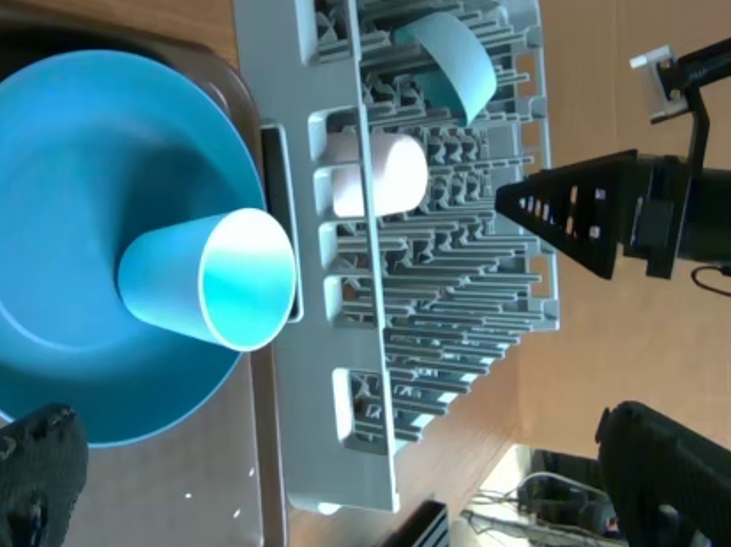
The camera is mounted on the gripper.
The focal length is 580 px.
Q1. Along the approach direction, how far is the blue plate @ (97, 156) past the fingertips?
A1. Around 9.7 inches forward.

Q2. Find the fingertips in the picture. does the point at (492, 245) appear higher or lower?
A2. The point at (492, 245) is higher in the picture.

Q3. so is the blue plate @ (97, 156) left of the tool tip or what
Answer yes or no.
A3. yes

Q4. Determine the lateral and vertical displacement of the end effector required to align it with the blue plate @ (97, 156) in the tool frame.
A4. It's 5.5 inches left and 1.4 inches down in the gripper's frame.

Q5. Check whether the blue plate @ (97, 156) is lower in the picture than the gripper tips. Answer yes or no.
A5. No.

